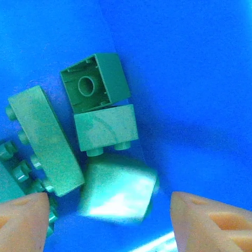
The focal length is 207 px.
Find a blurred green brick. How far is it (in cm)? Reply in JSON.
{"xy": [116, 191], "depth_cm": 12.0}
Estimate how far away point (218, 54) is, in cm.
6.7
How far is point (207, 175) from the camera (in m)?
0.094
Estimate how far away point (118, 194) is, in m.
0.121
